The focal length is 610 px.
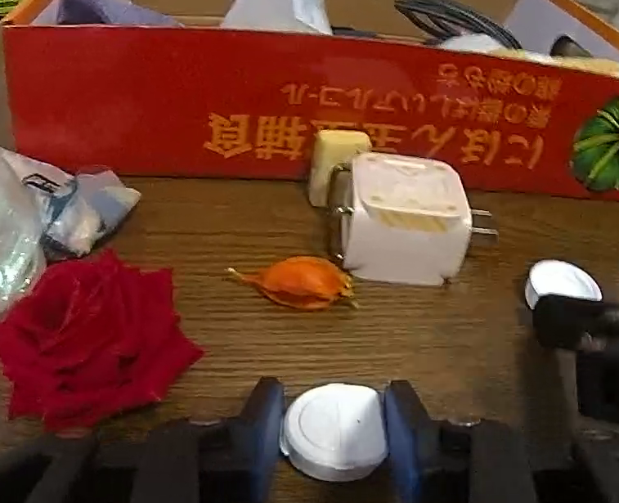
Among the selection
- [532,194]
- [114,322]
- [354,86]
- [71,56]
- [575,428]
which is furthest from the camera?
[532,194]

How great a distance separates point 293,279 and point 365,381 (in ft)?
0.14

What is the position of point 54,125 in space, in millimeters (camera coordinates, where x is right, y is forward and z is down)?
(-109, 242, -53)

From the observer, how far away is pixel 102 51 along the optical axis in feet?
0.73

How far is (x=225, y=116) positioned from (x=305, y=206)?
0.05m

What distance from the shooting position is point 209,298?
8.34 inches

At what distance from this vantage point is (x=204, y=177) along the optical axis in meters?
0.27

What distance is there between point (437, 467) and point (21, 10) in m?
0.24

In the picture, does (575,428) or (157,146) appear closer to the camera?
(575,428)

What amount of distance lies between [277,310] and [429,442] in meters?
0.11

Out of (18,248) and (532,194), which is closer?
(18,248)

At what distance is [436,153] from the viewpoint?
0.885 feet

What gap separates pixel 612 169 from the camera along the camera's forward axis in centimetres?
28.6

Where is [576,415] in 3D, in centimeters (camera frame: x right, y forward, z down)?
(8.8, 18.5, 5.5)

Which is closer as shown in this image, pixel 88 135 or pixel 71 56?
pixel 71 56

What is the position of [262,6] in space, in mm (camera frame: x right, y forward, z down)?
(-23, 277, -117)

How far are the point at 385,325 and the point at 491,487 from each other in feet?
0.43

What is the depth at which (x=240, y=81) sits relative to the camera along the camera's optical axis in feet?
0.78

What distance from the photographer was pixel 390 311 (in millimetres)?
216

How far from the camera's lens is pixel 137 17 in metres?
0.30

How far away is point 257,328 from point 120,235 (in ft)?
0.24

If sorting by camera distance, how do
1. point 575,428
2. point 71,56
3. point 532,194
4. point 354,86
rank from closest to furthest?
point 575,428, point 71,56, point 354,86, point 532,194

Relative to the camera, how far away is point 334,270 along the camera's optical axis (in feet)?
0.69
